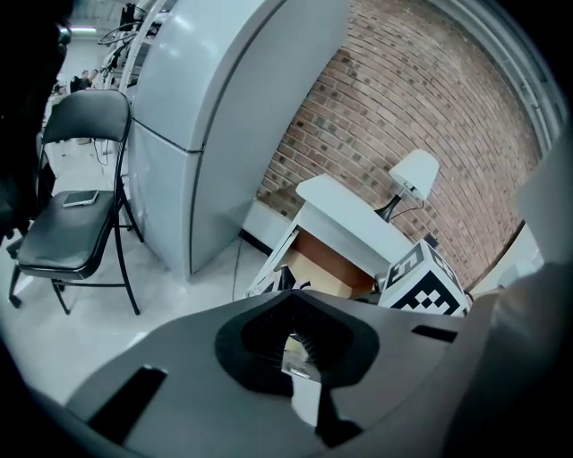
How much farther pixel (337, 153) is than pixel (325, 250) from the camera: 29.3cm.
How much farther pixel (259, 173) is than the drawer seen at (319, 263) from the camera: 27.7cm.
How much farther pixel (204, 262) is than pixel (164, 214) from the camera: 32.0cm.
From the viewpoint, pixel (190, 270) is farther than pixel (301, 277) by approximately 20.5cm.
